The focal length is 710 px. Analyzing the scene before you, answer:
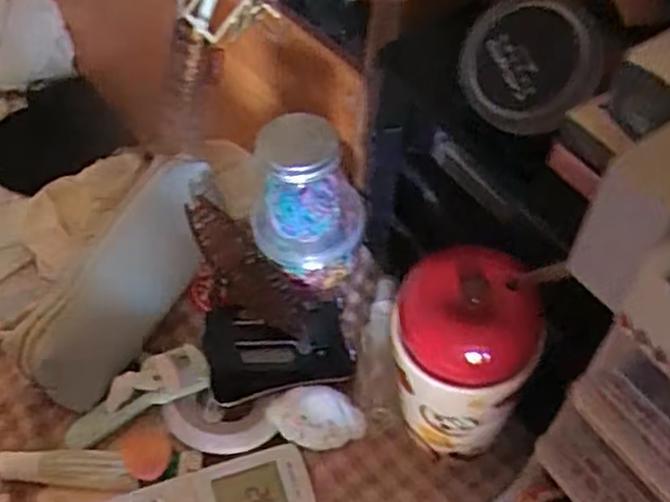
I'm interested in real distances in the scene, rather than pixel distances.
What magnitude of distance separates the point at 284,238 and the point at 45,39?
2.546 ft

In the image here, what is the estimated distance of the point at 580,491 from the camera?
37.8 cm

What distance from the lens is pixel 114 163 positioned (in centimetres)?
103.1

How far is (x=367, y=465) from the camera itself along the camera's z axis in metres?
0.479

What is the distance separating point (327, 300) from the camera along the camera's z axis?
0.542 m

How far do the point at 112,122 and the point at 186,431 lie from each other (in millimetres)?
788

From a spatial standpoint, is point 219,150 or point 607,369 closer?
point 607,369

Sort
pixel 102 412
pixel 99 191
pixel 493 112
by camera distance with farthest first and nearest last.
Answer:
1. pixel 99 191
2. pixel 102 412
3. pixel 493 112

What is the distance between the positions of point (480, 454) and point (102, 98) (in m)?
0.900

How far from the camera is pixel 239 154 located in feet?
2.101

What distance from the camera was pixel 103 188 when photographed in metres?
0.992

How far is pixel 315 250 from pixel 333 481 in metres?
0.160

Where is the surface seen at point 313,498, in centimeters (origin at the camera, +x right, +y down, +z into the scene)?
(-1.4, 15.9, 45.9)

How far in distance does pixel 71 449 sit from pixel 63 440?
1.1 centimetres

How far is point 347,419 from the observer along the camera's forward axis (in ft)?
1.522

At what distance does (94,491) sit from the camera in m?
0.472

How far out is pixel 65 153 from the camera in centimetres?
119.1

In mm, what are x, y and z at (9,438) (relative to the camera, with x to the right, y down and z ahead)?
(-227, 131, 505)

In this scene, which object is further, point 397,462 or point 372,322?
point 372,322

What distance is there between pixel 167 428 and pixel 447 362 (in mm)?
216

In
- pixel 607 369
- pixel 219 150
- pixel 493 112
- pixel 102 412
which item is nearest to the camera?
pixel 607 369

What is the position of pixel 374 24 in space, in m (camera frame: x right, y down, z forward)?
(0.032, -0.183, 0.573)

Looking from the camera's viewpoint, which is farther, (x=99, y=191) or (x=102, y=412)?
(x=99, y=191)
